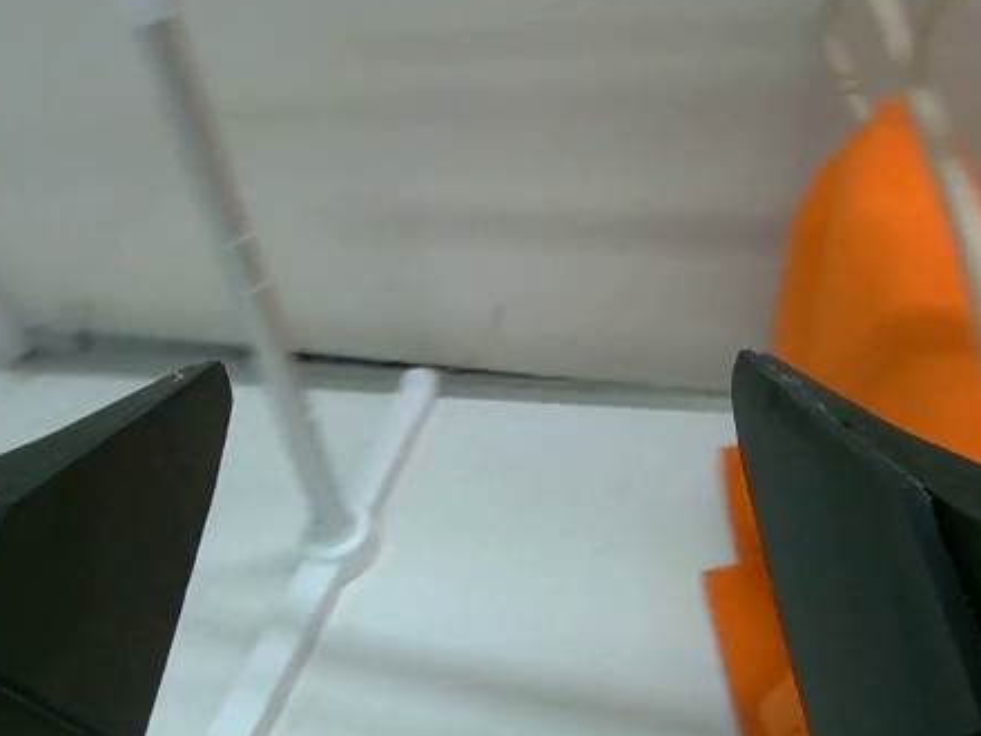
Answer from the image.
Quick one: lateral offset from the jaws to the fabric at pixel (x=875, y=322)?
[A] 163 millimetres right
[B] 163 millimetres left
A
